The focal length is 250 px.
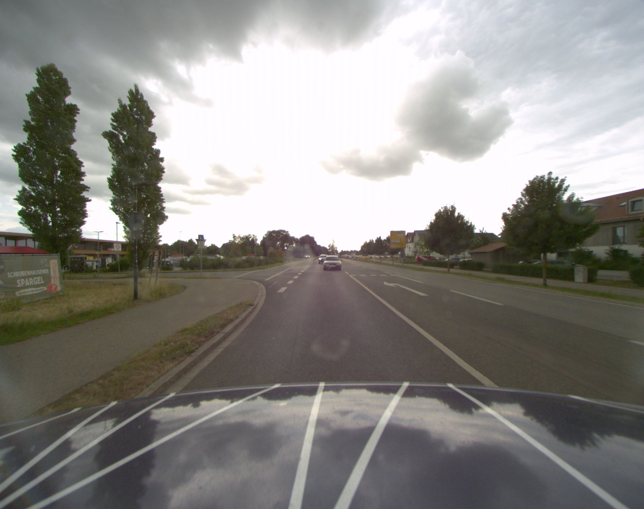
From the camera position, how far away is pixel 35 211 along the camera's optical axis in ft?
65.5

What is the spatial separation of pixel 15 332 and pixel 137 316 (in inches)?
87.6

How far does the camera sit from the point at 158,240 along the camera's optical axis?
2022 cm

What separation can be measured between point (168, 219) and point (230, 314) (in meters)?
18.8

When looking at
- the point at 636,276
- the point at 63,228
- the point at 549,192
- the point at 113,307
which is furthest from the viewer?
the point at 63,228

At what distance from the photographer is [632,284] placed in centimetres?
1567

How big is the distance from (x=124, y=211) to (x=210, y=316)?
1710 cm

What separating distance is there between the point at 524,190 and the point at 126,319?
20.5m

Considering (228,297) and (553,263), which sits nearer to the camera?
(228,297)

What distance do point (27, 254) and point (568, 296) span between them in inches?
1061

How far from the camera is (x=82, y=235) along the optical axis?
21.6 meters

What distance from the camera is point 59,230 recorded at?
20.1 meters

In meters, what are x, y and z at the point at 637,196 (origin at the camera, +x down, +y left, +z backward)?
(-6.53, -35.62, -28.11)

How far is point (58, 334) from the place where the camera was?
556 centimetres

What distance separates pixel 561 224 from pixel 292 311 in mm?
15397

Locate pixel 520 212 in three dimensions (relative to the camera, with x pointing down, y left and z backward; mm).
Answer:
(-2481, -11951, -14994)

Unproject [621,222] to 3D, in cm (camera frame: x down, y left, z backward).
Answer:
(-378, -3536, -2930)

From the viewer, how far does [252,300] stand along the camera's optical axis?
9.39 m

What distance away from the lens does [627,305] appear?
7950mm

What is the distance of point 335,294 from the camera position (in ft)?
32.9

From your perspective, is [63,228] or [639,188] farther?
[639,188]

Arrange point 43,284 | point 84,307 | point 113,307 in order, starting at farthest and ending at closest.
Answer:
point 43,284, point 84,307, point 113,307

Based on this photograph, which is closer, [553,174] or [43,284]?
[43,284]
